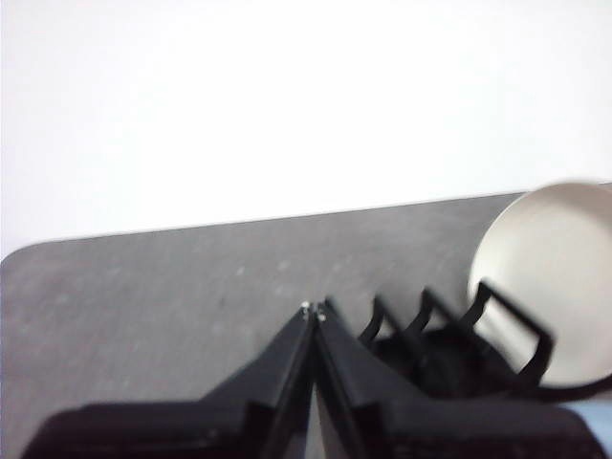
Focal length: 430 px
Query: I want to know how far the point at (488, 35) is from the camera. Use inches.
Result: 30.7
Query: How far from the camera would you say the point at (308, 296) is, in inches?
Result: 22.3
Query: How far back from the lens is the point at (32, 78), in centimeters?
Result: 65.5
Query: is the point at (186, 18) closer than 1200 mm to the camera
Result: Yes
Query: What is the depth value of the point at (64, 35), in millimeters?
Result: 641
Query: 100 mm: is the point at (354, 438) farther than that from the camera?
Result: No
